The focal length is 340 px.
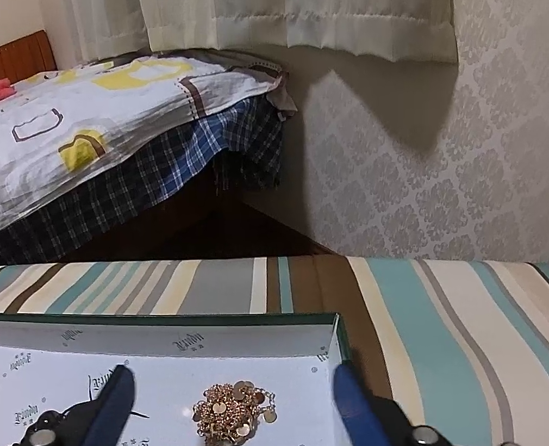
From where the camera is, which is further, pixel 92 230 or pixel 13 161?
pixel 92 230

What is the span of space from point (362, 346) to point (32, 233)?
534mm

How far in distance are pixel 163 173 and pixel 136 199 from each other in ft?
0.239

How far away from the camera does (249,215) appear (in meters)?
1.064

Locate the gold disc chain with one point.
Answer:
(232,413)

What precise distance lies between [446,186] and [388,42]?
28.5cm

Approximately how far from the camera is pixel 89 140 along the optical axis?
19.27 inches

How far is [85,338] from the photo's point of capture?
157mm

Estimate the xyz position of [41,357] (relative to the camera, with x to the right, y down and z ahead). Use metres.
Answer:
(-0.146, 0.079, 0.159)

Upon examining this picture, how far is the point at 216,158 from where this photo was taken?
58.4cm

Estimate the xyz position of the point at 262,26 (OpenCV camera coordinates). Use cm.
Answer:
(-1.0, -39.9, 58.9)

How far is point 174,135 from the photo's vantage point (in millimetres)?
599

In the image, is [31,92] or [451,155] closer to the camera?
[451,155]

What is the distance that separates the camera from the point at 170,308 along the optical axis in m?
0.210

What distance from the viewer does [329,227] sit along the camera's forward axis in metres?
0.859

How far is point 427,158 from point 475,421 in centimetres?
53.3

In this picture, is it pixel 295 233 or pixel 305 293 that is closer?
pixel 305 293

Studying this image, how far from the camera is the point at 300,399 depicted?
148 millimetres
